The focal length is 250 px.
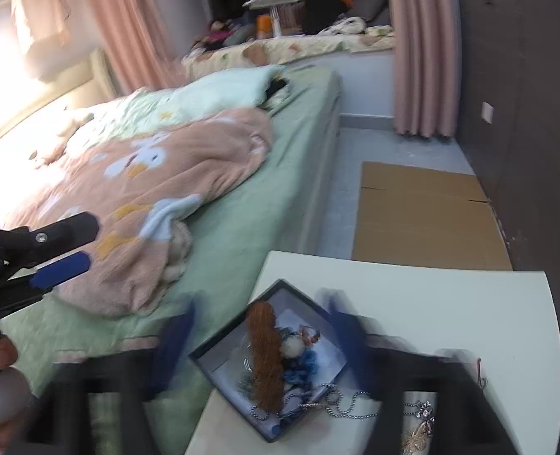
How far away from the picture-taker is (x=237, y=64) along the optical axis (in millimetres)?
1498

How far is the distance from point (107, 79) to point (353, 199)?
2299 millimetres

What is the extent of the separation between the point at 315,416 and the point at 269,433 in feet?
0.218

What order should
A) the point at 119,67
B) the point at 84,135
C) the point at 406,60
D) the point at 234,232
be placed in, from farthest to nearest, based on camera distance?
the point at 119,67
the point at 406,60
the point at 84,135
the point at 234,232

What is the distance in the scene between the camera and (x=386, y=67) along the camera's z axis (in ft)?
4.142

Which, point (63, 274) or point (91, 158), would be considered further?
point (91, 158)

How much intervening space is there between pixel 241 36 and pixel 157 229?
7.117 feet

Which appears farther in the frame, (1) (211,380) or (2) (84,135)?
(2) (84,135)

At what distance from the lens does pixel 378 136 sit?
1509 mm

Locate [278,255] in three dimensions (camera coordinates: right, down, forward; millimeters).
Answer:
(-2, 39, 350)

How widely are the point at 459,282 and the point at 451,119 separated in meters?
1.499

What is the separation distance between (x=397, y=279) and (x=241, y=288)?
0.204 m

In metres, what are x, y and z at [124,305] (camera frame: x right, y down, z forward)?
(-0.223, 0.114, 0.304)

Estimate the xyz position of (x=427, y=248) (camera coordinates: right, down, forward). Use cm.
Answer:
(56.3, 7.9, 84.7)

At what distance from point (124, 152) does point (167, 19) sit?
165.4 cm

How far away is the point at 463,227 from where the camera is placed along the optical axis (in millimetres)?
876

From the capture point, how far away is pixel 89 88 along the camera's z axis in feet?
5.061

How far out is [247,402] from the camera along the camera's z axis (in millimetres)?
175

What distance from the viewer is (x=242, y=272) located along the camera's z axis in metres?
0.347

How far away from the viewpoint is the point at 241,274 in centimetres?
34.5

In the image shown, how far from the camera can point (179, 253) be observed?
36.0 centimetres

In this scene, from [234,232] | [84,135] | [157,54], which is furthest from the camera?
[157,54]

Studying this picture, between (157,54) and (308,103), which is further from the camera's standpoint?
(157,54)
